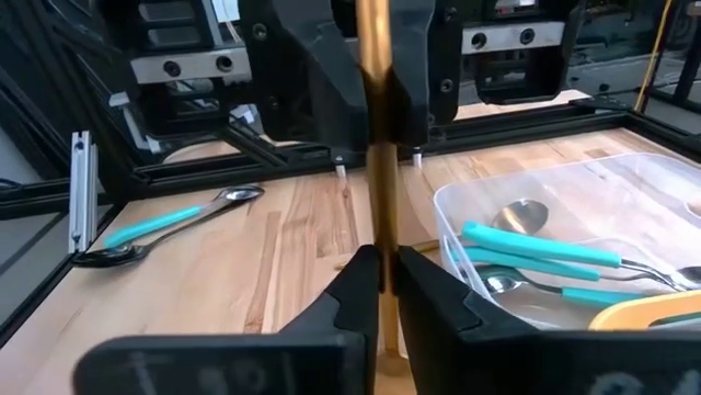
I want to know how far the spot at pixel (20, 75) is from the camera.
2070 millimetres
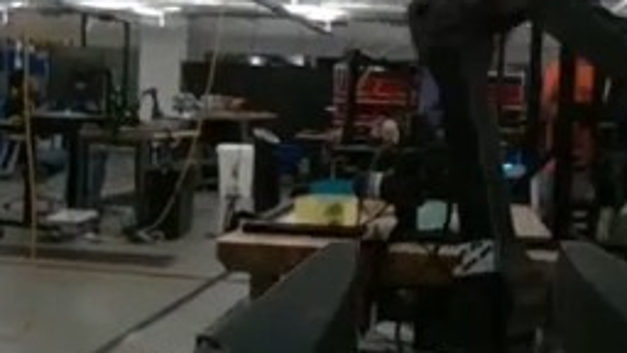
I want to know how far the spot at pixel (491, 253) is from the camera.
680 millimetres
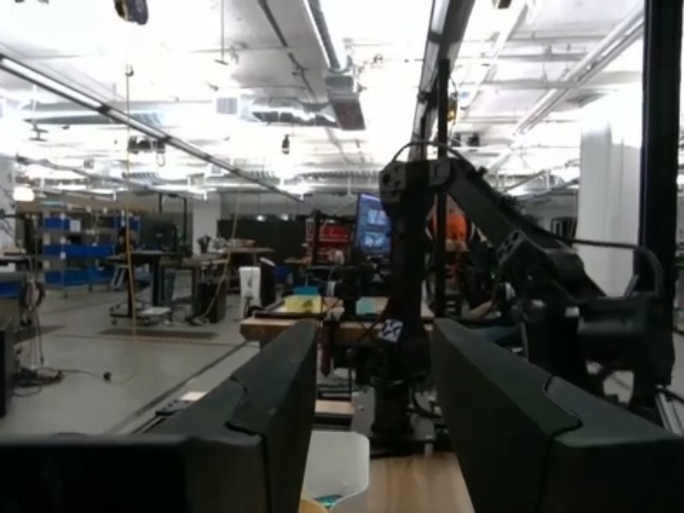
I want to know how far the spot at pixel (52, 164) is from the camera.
5212 millimetres
